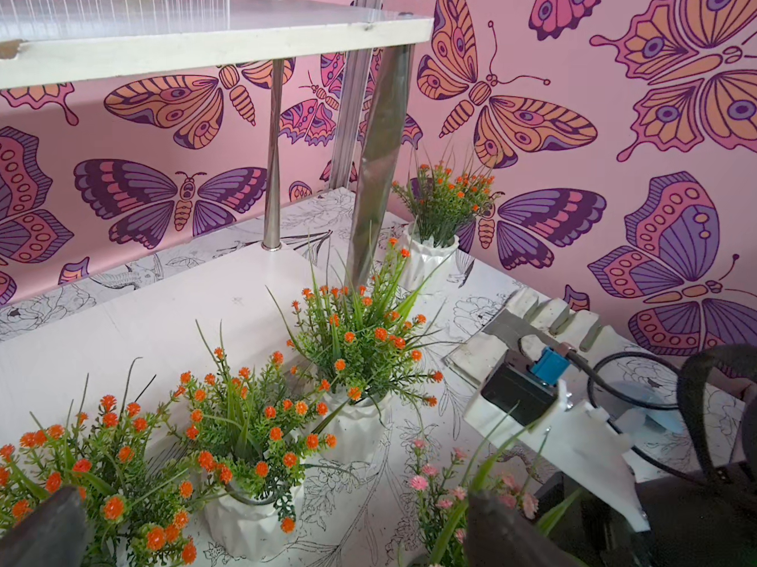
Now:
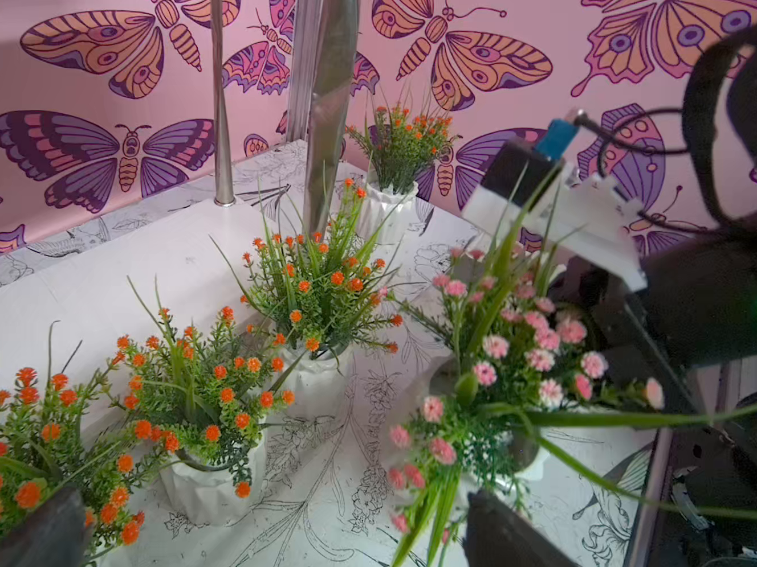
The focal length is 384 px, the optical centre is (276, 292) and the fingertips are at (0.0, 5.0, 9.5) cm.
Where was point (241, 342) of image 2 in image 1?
[286, 384]
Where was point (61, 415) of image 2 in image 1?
[131, 439]
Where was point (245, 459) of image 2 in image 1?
[288, 497]
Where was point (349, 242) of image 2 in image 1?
[392, 296]
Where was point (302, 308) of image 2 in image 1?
[346, 358]
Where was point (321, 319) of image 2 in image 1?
[362, 368]
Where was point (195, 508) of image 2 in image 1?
[234, 539]
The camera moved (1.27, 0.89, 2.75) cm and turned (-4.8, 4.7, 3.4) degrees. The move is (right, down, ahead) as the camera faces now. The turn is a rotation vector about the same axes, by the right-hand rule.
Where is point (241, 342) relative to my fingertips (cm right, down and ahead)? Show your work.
Same point in image 1: (286, 384)
Lens distortion: small, but non-square pixels can throw off triangulation
Depth by eye ≈ 27.2 cm
Right of the camera ≈ -2.5 cm
Down from the camera ≈ 3.3 cm
From the fingertips = (right, down, depth) - fingertips = (-2.5, 3.3, 27.2) - (0.0, 5.0, 9.5) = (-2.5, -1.7, 17.7) cm
Between the fingers? no
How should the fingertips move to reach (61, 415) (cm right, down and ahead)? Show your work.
Same point in image 1: (131, 439)
Lens distortion: small
With the camera's turn undone = (131, 439) rotated by (4.8, -4.7, -3.4) degrees = (107, 417)
Shift in x = 107 - 61 = 46 px
Pixels from centre = 107 - 276 = -169 px
Depth = (focal length · move right - pixels from centre · move ahead) / shift = (384 · 1.27 - (-169) · 2.75) / 46 = (487.68 - (-464.75)) / 46 = 952.43 / 46 = 20.7 cm
Right of the camera ≈ -11.6 cm
Down from the camera ≈ 6.2 cm
From the fingertips = (right, down, depth) - fingertips = (-11.6, 6.2, 20.7) - (0.0, 5.0, 9.5) = (-11.6, 1.2, 11.2) cm
Between the fingers? no
